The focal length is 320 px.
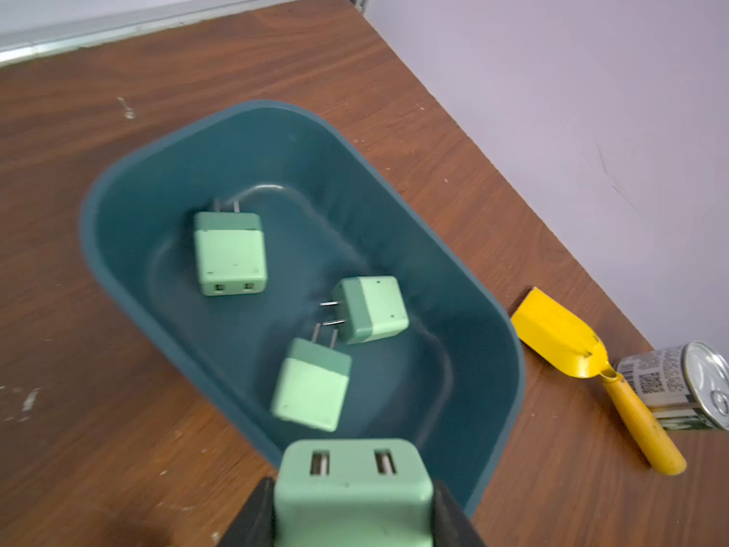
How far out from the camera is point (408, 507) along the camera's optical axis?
0.230ft

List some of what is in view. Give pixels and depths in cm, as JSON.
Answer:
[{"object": "mint plug", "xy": [351, 492], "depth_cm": 6.9}, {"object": "can", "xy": [679, 387], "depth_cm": 30.2}]

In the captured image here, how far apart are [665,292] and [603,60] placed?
254 mm

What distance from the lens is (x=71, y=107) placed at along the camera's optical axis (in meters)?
0.226

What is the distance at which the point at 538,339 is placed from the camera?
12.16 inches

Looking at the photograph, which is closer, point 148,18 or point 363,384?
point 363,384

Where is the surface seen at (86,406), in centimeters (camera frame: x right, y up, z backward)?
(-15.0, -6.7, -16.1)

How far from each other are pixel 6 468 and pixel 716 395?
515mm

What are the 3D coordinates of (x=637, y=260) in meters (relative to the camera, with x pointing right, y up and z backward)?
(0.324, 0.013, -0.406)

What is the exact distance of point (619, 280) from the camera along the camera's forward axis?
0.427m

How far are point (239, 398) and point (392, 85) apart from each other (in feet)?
1.173

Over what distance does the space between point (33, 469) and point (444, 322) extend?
0.843 feet

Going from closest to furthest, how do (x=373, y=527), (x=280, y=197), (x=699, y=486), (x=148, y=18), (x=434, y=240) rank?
(x=373, y=527), (x=434, y=240), (x=280, y=197), (x=148, y=18), (x=699, y=486)

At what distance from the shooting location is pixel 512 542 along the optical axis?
232 mm

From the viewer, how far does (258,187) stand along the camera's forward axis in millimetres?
245

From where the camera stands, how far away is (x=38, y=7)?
242mm

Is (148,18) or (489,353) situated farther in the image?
(148,18)

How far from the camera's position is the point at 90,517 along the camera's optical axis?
14.4 centimetres
